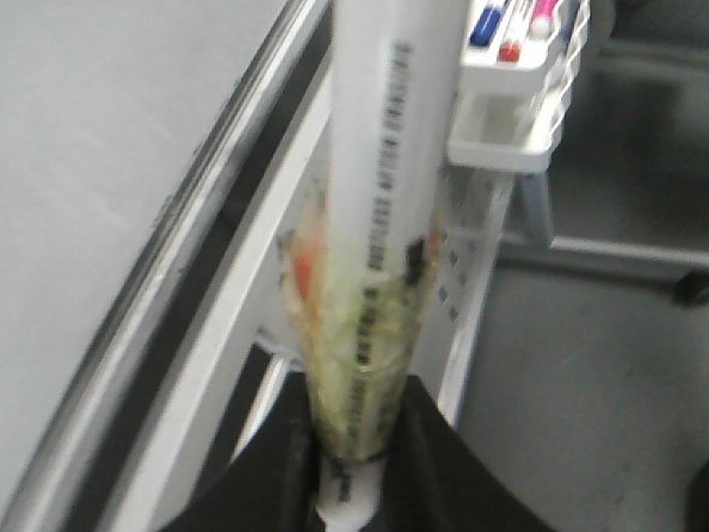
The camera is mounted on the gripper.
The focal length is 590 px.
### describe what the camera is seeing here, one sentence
A blurry close-up of a printed cylindrical object in front of long metal-looking rails, with a small tray of colorful items in the background.

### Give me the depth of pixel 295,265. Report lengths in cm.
9.0cm

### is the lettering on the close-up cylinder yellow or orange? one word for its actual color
Black

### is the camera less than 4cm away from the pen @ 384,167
no

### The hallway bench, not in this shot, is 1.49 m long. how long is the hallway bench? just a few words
1.49 m long

